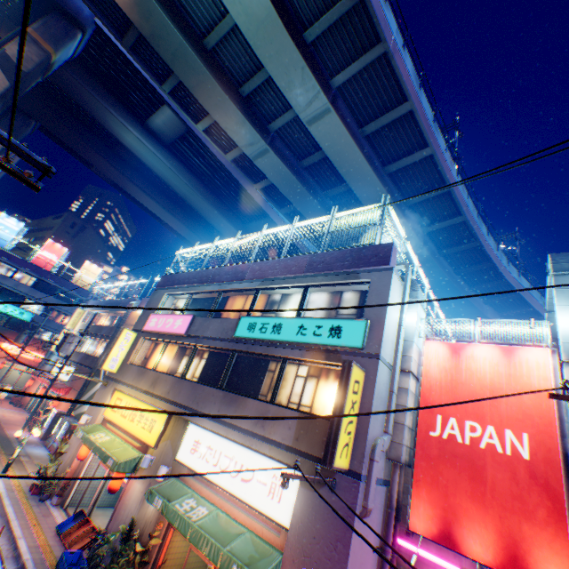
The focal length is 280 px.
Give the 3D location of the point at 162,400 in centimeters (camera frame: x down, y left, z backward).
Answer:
(518, 546, -1270)

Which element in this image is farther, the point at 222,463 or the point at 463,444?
the point at 222,463

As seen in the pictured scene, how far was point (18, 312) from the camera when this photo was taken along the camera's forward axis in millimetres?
39281

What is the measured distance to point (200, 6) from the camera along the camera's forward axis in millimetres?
15547

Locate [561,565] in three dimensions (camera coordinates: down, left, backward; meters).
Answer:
(5.44, -5.35, -5.50)

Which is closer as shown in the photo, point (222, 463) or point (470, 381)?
point (470, 381)

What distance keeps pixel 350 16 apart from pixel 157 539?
77.4ft

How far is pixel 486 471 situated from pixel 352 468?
124 inches

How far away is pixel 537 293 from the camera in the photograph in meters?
31.3

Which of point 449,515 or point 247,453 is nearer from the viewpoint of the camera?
point 449,515

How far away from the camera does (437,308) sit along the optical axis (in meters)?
16.8

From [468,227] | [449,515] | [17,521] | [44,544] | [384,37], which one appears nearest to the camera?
[449,515]

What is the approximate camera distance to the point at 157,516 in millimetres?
9898

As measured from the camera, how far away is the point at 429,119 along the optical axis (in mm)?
18547

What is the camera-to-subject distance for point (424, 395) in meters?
8.34

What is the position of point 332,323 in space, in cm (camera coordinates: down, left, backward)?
(129, -162, -949)

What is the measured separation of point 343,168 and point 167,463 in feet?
64.4

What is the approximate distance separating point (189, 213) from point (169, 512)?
32932 mm

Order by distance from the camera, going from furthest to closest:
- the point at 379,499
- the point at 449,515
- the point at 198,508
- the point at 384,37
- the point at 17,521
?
the point at 384,37
the point at 17,521
the point at 198,508
the point at 379,499
the point at 449,515

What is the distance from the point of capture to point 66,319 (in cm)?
4397

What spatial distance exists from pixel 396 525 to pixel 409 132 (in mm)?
20063

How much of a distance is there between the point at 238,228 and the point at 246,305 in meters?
21.6

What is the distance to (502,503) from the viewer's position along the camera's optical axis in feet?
20.8
